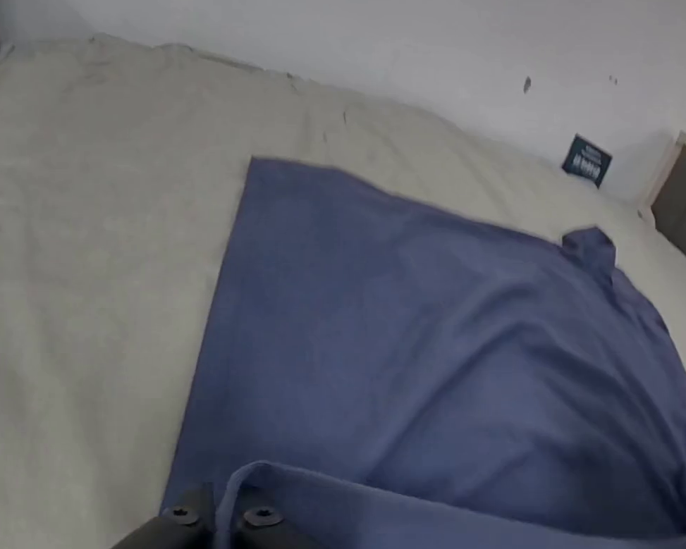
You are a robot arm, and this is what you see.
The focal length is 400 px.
**Question:** From where the camera is, is point (483, 237) the more distant one compared to point (337, 125)? Answer yes or no.
**Answer:** no

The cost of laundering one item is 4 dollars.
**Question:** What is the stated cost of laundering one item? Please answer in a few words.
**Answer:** 4 dollars

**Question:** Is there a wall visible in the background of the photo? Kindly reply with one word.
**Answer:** Yes

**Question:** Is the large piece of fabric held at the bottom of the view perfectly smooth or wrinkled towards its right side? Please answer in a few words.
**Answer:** Wrinkled towards the right

**Question:** Who is nearer to the camera, point (289, 418) or point (77, 497)? Answer in a sentence.
**Answer:** The closer one is point (77, 497).

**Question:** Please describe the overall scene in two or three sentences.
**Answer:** A blue piece of fabric lies on a surface covered with a pale beige cloth, and part of it is raised at the dark gripper fingers at the bottom edge. Behind the surface is a light-coloured wall with a few dark marks. A small dark item with pale lettering rests near the wall on the right.

**Question:** I'm trying to tell which is farther from the camera, the point at (416, 354) or point (443, 487). Answer in a sentence.
**Answer:** The more distant is the point at (416, 354).

